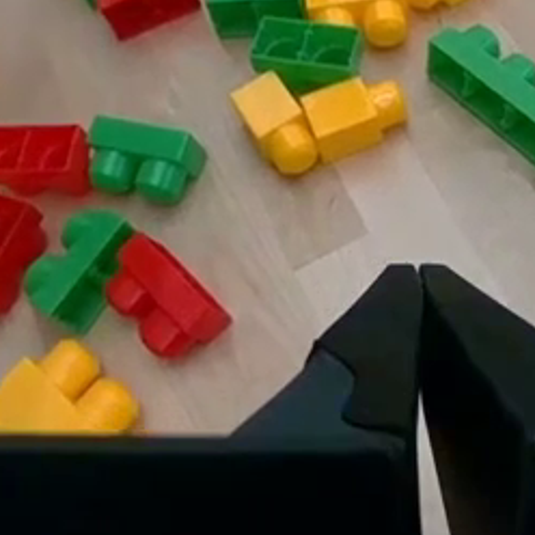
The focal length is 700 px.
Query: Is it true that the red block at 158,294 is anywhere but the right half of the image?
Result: yes
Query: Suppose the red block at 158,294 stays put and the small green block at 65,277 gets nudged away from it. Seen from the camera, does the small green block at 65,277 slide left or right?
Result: left
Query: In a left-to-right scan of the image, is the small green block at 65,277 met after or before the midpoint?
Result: before
